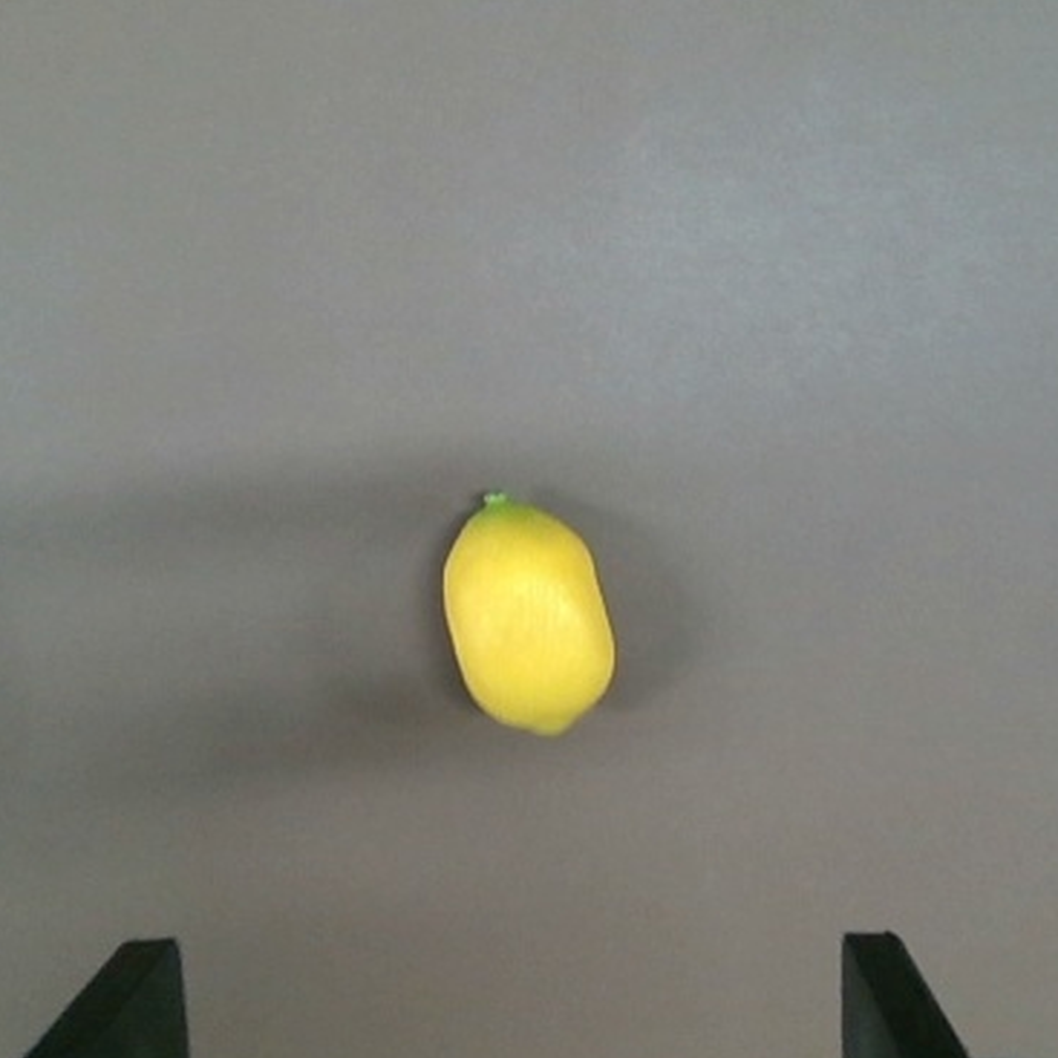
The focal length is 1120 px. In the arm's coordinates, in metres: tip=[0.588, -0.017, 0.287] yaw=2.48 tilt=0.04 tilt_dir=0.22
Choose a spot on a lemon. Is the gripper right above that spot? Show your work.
Lemon: pixel (520, 595)
Going straight down, the gripper lands at: (569, 609)
Offset right in the image ≈ -0.017 m
Offset up in the image ≈ 0.006 m
Image right, in the arm's axes = (cos(yaw), sin(yaw)) = (cos(2.48), sin(2.48)) = (-0.789, 0.614)
Image up, in the arm's axes = (-sin(yaw), cos(yaw)) = (-0.614, -0.789)
Move = offset right * image right + offset up * image up = -0.017 * (-0.789, 0.614) + 0.006 * (-0.614, -0.789) = (0.010, -0.015) m
Goal = tip + move = (0.588, -0.017) + (0.010, -0.015) = (0.598, -0.032) m
Length of the move = sqrt(0.010^2 + (-0.015)^2) = 0.018 m
Lined up (within 0.02 m)? 0.018 < 0.02, so yes
